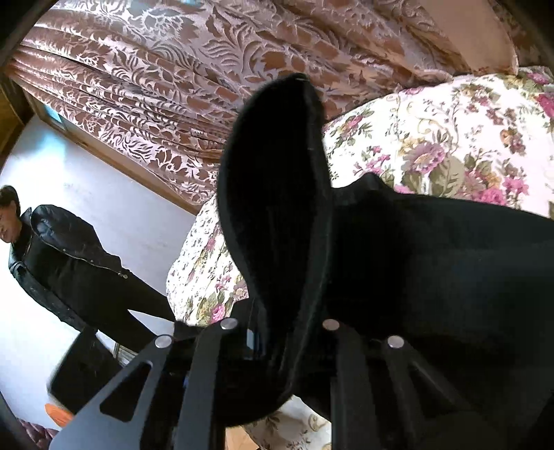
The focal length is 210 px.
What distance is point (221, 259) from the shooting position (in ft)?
1.666

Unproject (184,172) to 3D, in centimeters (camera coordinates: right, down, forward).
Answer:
(-37.3, -24.2, 78.1)

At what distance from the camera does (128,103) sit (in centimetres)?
43.8

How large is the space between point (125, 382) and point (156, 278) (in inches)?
68.49

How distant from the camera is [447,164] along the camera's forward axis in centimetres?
16.6

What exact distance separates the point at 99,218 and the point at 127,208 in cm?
27.2

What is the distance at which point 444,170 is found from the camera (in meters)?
0.167

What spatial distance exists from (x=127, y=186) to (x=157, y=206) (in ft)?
1.110

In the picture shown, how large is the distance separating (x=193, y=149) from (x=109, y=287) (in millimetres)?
651

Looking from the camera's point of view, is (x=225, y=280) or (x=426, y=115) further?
(x=225, y=280)

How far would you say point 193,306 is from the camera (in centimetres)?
48.3

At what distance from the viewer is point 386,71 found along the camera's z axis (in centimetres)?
26.3

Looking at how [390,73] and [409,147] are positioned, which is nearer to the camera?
[409,147]

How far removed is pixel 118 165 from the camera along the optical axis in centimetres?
136.1

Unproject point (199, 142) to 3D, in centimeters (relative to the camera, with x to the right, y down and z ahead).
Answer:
(-24.8, -28.7, 60.8)

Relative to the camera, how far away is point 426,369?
0.158 ft

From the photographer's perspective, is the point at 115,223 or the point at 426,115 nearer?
the point at 426,115

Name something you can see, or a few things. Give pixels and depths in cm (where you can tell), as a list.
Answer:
- dark box [83,374]
- pants [433,263]
- bed [450,145]
- black jacket [72,233]
- brown patterned curtain [166,90]: 39.4 cm
- pale floor [110,197]: 134.7 cm
